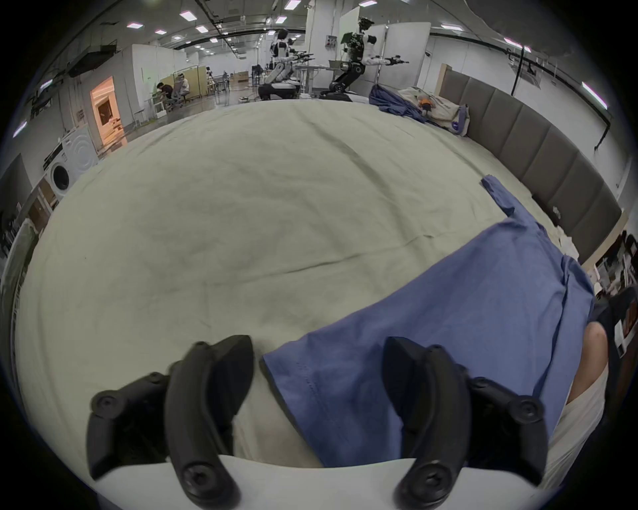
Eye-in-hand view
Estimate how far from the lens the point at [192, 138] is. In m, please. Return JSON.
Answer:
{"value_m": 0.310}
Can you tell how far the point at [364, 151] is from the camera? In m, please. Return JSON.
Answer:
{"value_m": 0.281}
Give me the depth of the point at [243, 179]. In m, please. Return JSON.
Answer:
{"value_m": 0.206}
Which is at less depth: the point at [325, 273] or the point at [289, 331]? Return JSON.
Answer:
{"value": "point at [289, 331]"}
